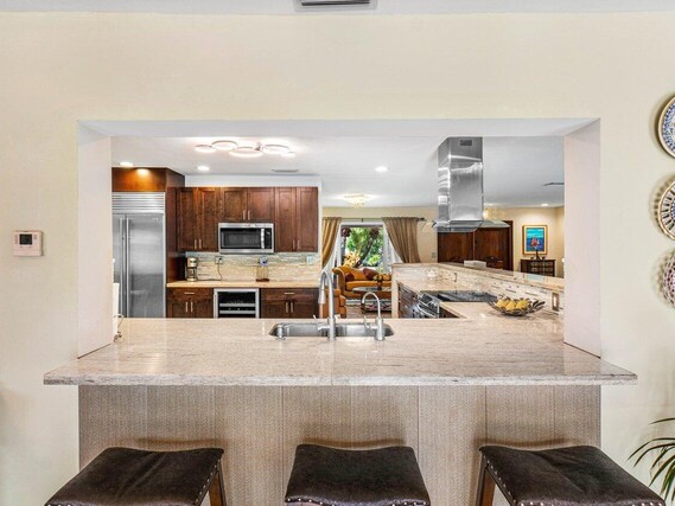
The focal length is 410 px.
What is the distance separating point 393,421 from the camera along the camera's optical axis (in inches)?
68.7

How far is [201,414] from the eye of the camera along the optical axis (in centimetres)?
176

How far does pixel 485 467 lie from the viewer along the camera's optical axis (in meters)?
1.49

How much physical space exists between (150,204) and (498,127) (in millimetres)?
4402

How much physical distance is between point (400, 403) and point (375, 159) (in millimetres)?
3074

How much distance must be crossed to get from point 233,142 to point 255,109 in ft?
6.60

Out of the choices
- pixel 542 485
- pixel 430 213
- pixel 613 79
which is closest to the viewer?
pixel 542 485

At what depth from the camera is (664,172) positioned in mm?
1650

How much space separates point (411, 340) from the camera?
1.94m

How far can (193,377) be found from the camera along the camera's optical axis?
4.73 feet

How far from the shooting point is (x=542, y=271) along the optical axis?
9406mm

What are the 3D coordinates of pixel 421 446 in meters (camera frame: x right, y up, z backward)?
(0.36, -0.83, -1.74)

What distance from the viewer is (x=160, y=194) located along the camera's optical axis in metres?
5.00

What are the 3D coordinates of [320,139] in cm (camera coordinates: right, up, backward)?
(-14, 99, -352)

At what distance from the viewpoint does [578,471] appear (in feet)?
4.40

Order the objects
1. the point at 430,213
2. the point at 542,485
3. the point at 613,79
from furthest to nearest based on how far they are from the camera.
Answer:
the point at 430,213 → the point at 613,79 → the point at 542,485

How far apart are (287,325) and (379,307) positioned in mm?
548

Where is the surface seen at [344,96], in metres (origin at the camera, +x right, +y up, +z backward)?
(0.03, 0.65, -1.69)

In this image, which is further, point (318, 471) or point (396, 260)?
point (396, 260)

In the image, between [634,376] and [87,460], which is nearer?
[634,376]

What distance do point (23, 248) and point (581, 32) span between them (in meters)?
2.50

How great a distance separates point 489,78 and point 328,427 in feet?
5.32

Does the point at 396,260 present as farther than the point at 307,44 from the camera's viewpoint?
Yes
